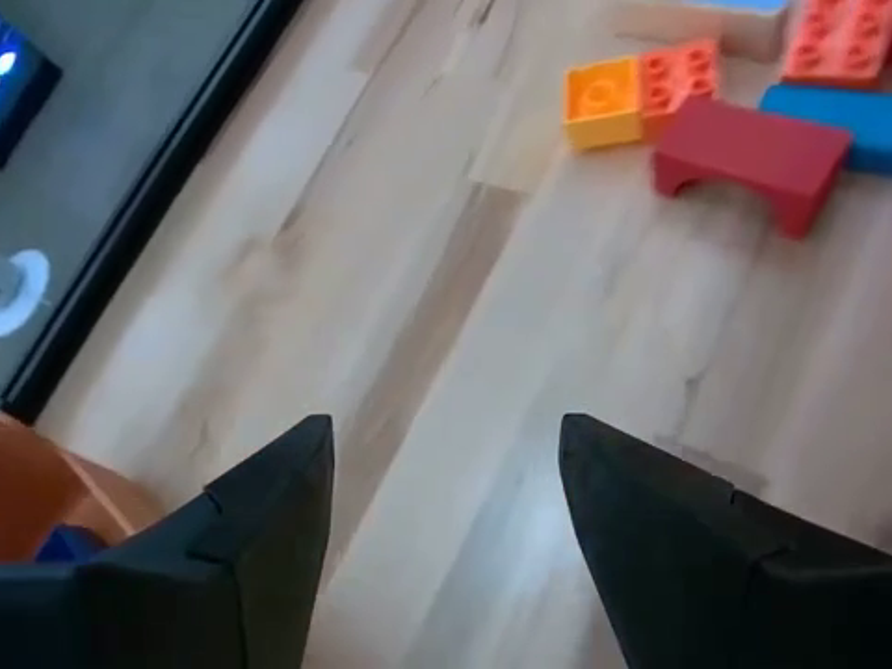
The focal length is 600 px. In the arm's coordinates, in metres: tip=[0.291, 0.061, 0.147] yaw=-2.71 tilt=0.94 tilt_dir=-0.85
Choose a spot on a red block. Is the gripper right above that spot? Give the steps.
Red block: pixel (770, 151)
Spot straight below the gripper: (556, 571)
Error right in the image ≈ 0.101 m
Error up in the image ≈ 0.131 m
Image right, in the arm's axes = (cos(yaw), sin(yaw)) = (cos(-2.71), sin(-2.71)) = (-0.908, -0.418)
Image up, in the arm's axes = (-sin(yaw), cos(yaw)) = (0.418, -0.908)
Move = error right · image right + error up · image up = 0.101 · (-0.908, -0.418) + 0.131 · (0.418, -0.908) = (-0.037, -0.161) m
Target = tip + move = (0.291, 0.061) + (-0.037, -0.161) = (0.254, -0.100) m
Distance to move = √((-0.037)² + (-0.161)²) = 0.165 m
Lined up (within 0.02 m)? 0.165 ≥ 0.02, so no
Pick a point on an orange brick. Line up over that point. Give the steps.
Orange brick: pixel (840, 39)
Spot straight below the gripper: (556, 571)
Error right in the image ≈ 0.140 m
Error up in the image ≈ 0.179 m
Image right, in the arm's axes = (cos(yaw), sin(yaw)) = (cos(-2.71), sin(-2.71)) = (-0.908, -0.418)
Image up, in the arm's axes = (-sin(yaw), cos(yaw)) = (0.418, -0.908)
Move = error right · image right + error up · image up = 0.140 · (-0.908, -0.418) + 0.179 · (0.418, -0.908) = (-0.052, -0.221) m
Target = tip + move = (0.291, 0.061) + (-0.052, -0.221) = (0.239, -0.160) m
Distance to move = √((-0.052)² + (-0.221)²) = 0.227 m
Already lined up (within 0.02 m)? 0.227 ≥ 0.02, so no
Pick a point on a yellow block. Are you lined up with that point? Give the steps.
Yellow block: pixel (601, 110)
Spot straight below the gripper: (556, 571)
Error right in the image ≈ 0.051 m
Error up in the image ≈ 0.181 m
Image right, in the arm's axes = (cos(yaw), sin(yaw)) = (cos(-2.71), sin(-2.71)) = (-0.908, -0.418)
Image up, in the arm's axes = (-sin(yaw), cos(yaw)) = (0.418, -0.908)
Move = error right · image right + error up · image up = 0.051 · (-0.908, -0.418) + 0.181 · (0.418, -0.908) = (0.029, -0.186) m
Target = tip + move = (0.291, 0.061) + (0.029, -0.186) = (0.320, -0.125) m
Distance to move = √(0.029² + (-0.186)²) = 0.188 m
Lined up (within 0.02 m)? 0.188 ≥ 0.02, so no
